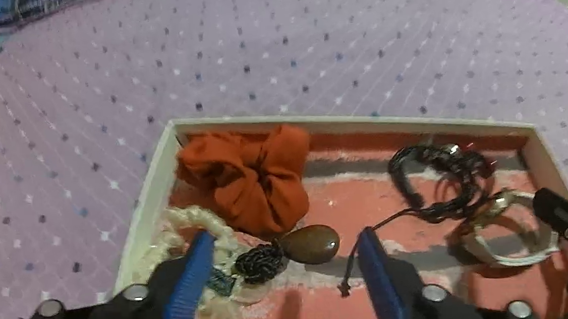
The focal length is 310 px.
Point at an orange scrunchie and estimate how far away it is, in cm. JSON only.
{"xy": [252, 178], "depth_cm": 18.7}
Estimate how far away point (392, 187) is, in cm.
22.5
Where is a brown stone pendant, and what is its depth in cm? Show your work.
Pixel: (313, 245)
Edge pixels: (303, 227), (317, 265)
Apparent size = √((317 - 303)² + (265 - 227)²) = 40 px
Actual size ≈ 2.6 cm
Depth = focal length × actual size / apparent size = 310 × 2.6 / 40 = 20.1 cm
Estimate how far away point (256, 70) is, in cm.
33.1
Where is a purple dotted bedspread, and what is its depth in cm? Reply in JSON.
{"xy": [283, 47], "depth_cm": 36.3}
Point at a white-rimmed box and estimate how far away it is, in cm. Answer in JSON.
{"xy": [152, 193], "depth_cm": 19.4}
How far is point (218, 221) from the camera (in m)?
0.180
